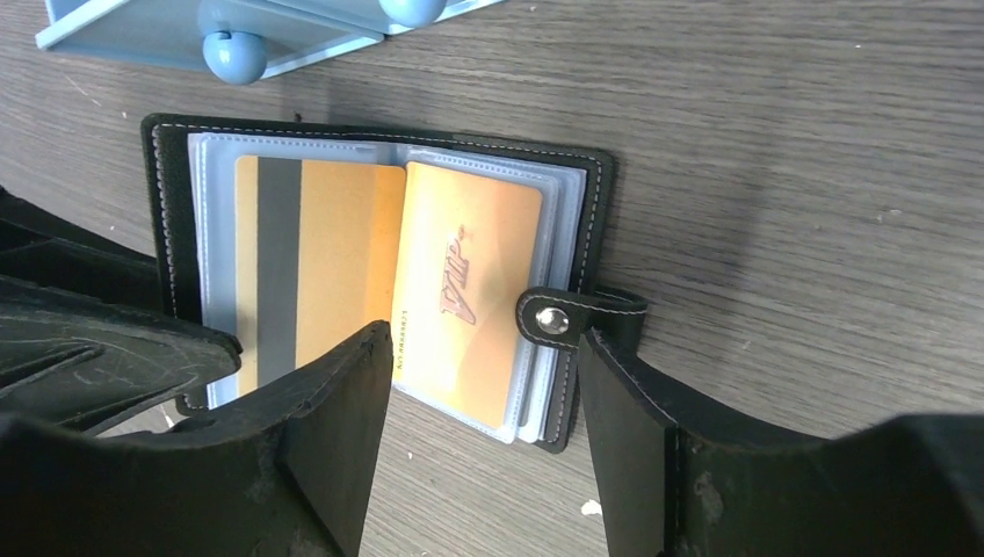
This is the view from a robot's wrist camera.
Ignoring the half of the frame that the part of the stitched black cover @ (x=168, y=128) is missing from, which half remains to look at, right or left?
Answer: left
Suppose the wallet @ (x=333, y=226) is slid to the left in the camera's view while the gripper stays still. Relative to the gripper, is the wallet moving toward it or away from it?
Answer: away from it
